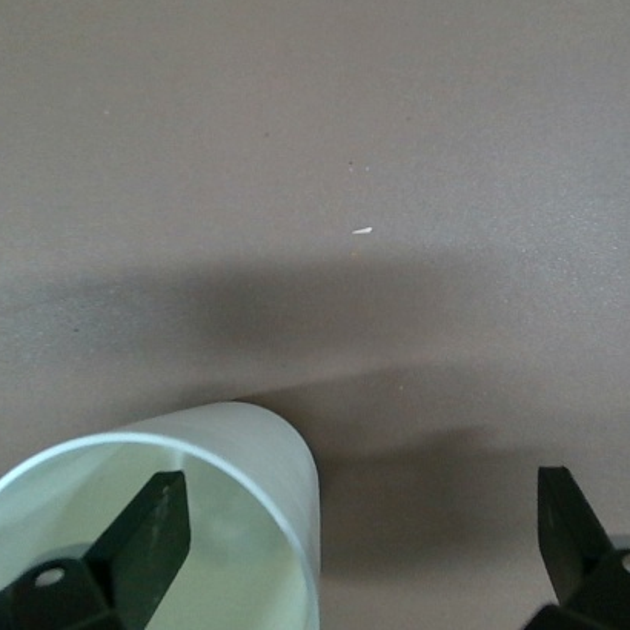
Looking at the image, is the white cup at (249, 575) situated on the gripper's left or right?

Left, I think.

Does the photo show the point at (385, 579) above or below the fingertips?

In the photo, the point at (385, 579) is below the fingertips.

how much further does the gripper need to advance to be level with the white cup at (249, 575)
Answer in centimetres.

Approx. 2.4 centimetres.

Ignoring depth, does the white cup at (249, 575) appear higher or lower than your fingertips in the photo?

In the photo, the white cup at (249, 575) appears lower than the fingertips.

